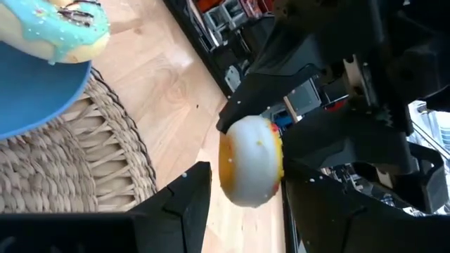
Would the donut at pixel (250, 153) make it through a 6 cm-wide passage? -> Yes
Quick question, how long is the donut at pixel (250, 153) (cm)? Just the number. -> 3.9
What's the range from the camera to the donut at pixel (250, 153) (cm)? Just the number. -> 8.9
